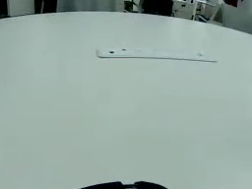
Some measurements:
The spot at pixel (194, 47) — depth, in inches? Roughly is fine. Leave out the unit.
22

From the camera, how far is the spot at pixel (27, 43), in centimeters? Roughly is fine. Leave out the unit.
47

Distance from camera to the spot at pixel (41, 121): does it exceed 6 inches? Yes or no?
Yes

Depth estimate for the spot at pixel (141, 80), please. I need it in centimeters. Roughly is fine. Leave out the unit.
34

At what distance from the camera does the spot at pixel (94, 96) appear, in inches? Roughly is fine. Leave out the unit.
11

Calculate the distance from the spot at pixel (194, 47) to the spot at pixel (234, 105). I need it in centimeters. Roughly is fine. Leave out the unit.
29

